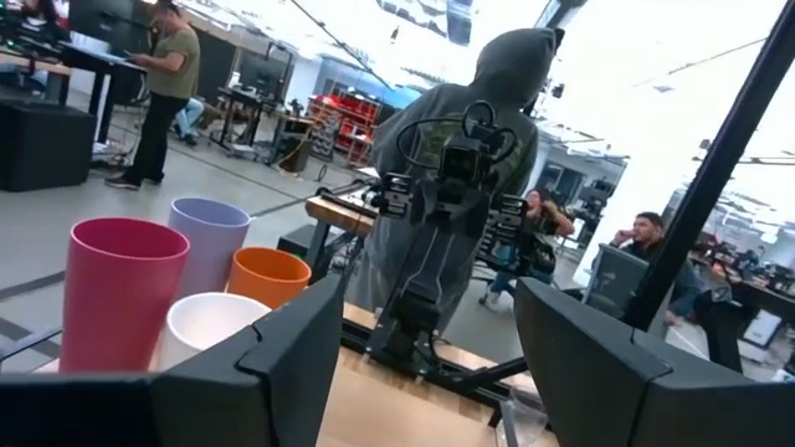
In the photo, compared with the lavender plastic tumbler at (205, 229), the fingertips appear lower.
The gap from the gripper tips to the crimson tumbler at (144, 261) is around 252 mm.
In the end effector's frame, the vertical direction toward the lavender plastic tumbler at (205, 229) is down.
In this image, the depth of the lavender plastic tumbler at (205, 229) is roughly 380 mm.
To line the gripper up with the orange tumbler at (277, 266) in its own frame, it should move 145 mm to the left and 135 mm down.
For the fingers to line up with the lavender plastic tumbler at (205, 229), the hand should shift 195 mm to the left.
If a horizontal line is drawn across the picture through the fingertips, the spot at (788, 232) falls above it.
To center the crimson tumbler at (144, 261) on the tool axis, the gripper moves 188 mm to the left and 62 mm down.
